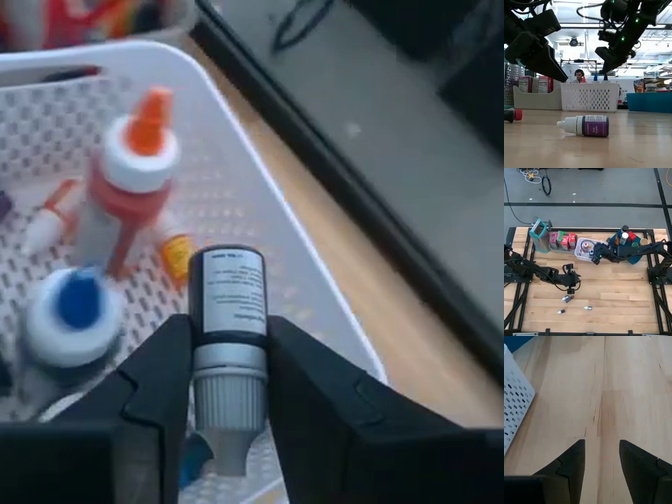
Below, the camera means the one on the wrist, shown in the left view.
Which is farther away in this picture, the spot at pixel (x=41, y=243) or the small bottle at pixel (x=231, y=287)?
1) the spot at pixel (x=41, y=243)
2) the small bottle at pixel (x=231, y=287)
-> 1) the spot at pixel (x=41, y=243)
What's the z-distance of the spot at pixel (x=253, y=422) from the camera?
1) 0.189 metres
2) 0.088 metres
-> 2) 0.088 metres
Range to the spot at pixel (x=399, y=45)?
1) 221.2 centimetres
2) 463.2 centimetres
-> 1) 221.2 centimetres
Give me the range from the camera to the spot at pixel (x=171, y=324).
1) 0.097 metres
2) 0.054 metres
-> 1) 0.097 metres
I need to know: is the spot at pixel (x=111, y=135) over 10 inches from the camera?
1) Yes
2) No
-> 2) No
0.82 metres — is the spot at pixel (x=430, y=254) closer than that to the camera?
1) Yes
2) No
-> 1) Yes
